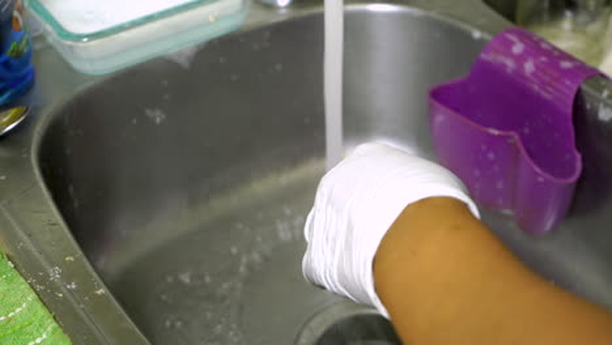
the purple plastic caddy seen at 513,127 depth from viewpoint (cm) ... 76.0
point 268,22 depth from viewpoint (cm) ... 78.5
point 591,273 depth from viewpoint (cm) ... 75.9
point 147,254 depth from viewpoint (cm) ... 78.7
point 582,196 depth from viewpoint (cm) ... 73.9
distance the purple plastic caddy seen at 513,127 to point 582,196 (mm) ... 69
